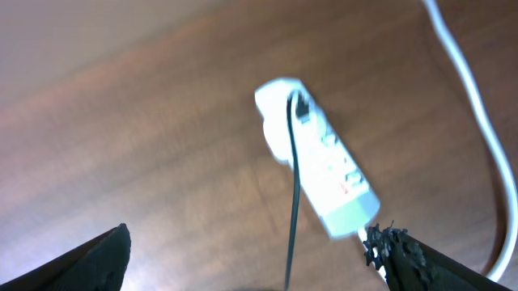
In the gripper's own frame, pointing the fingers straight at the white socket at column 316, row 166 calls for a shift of 0.067 m to the right and 0.078 m down.
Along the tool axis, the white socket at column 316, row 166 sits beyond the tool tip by 0.195 m.
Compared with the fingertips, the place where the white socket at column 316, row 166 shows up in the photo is higher.
